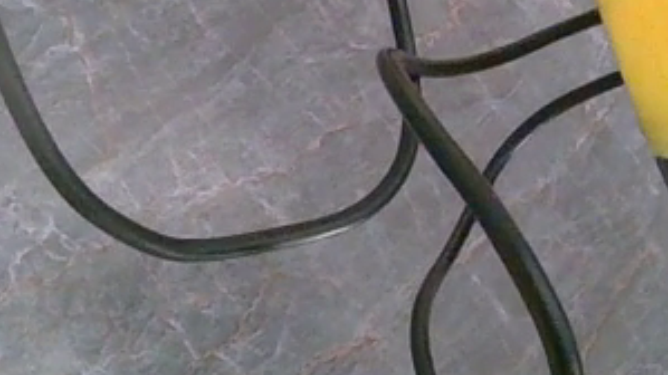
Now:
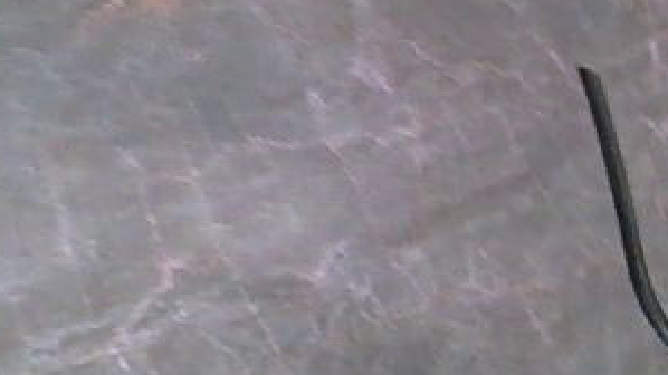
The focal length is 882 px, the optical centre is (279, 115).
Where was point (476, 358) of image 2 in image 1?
[202, 264]
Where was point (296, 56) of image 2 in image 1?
out of view
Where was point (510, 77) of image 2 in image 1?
out of view
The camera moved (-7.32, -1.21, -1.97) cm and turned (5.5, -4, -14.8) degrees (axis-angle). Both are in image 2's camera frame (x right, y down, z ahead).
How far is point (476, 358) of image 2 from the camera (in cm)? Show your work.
Match in image 1: (202, 264)
Lens distortion: small
Corrected for the turn = (202, 264) rotated by (-5.5, 4, 14.8) degrees = (215, 334)
Shift in x = 215 - 476 = -261 px
Pixels from centre = 215 - 279 = -64 px
Depth = (focal length * move right - pixels from centre * move ahead) / shift = (882 * (-7.32) - (-64) * (-1.97)) / (-261) = (-6456.24 - 126.08) / (-261) = -6582.32 / (-261) = 25.2 cm
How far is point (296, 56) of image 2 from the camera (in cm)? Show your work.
Match in image 1: out of view, so can't triangulate
Depth by eye: about 24.3 cm
